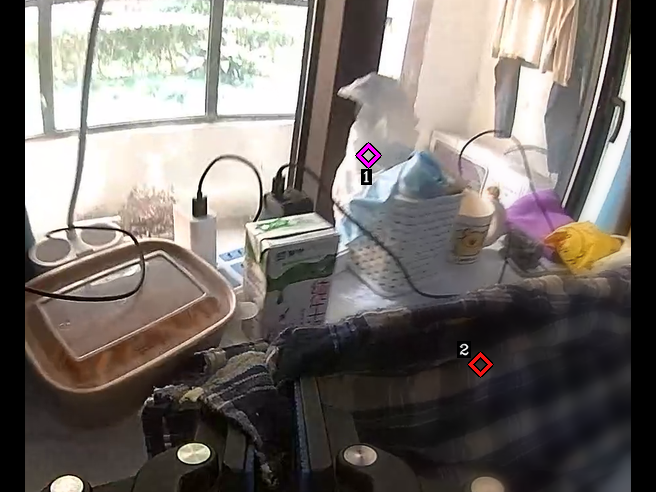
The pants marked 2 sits 0.183 m from the camera.
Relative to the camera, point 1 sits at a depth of 0.438 m.
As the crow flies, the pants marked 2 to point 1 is 0.300 m.
